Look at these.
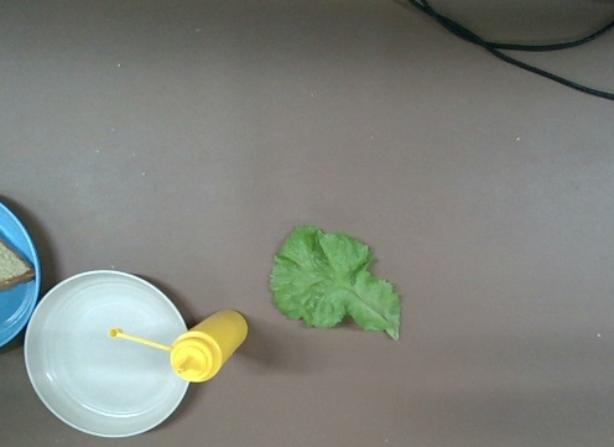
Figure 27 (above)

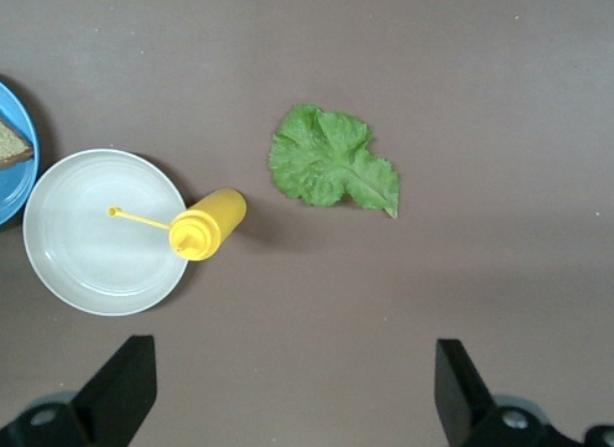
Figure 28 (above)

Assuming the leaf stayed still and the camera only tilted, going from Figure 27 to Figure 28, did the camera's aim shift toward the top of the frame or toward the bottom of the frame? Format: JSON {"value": "toward the bottom of the frame"}
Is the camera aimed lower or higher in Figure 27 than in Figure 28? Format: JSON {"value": "higher"}
